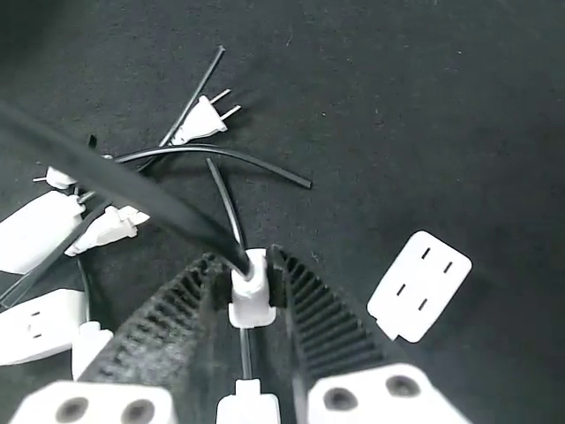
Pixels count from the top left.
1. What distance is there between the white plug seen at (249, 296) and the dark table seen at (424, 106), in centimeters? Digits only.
17.8
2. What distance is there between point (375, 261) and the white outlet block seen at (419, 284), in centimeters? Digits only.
3.1
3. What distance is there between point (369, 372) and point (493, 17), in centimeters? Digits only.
25.9
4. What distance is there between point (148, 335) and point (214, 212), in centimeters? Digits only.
15.3
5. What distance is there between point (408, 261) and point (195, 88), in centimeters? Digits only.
18.0
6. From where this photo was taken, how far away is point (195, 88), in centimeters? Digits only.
27.6
